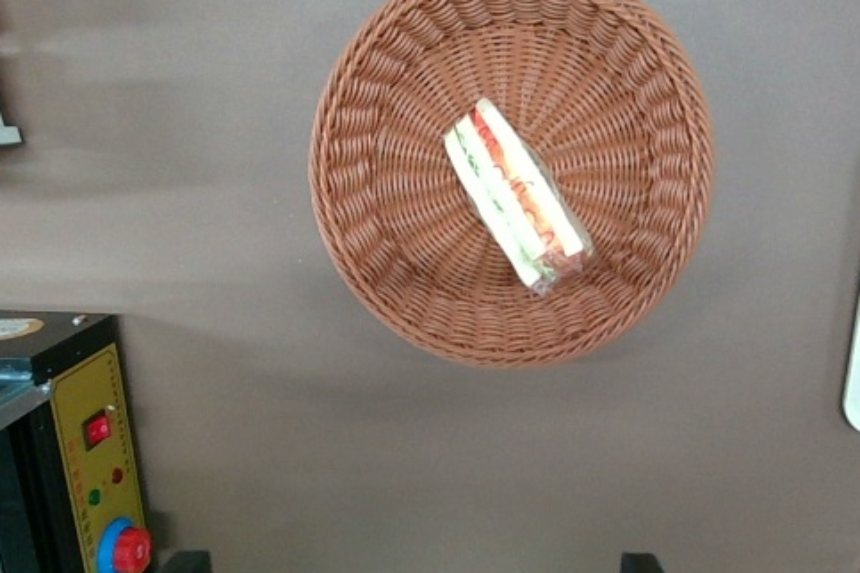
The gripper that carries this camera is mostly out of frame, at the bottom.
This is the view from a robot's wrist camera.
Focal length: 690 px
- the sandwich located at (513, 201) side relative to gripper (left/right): right
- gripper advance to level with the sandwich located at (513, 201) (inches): 12.9
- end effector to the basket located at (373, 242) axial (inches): 16.1
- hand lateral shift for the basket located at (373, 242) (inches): 2.6 left
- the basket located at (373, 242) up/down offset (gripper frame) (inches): 2.6 up
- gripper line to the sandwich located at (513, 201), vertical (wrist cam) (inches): 3.7 up
